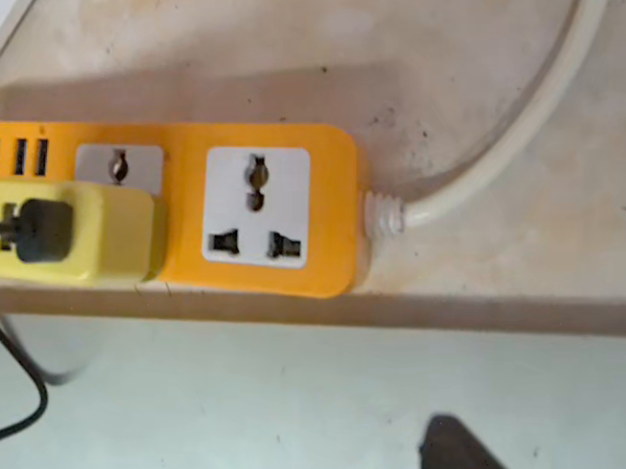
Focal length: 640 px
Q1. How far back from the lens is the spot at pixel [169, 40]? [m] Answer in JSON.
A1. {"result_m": 0.244}

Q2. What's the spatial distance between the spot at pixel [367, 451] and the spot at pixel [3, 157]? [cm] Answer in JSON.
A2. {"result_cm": 15.4}

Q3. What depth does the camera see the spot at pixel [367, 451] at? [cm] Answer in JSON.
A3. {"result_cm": 21.4}

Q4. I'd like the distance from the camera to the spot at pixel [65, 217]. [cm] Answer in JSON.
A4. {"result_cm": 16.0}

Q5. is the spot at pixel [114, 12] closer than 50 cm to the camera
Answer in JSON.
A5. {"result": true}

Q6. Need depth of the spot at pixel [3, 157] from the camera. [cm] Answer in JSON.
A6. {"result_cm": 22.1}

